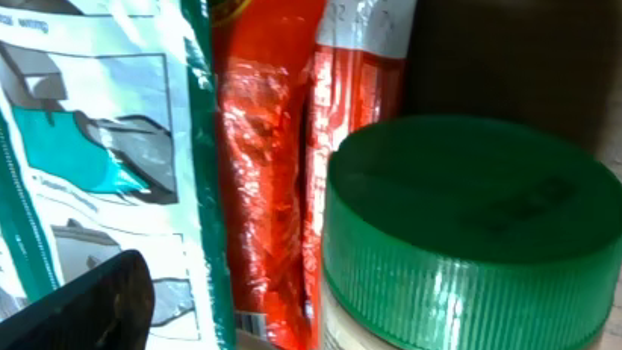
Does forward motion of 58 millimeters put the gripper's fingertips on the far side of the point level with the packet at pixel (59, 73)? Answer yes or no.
Yes

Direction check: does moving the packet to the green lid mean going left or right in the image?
right

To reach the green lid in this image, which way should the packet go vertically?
down

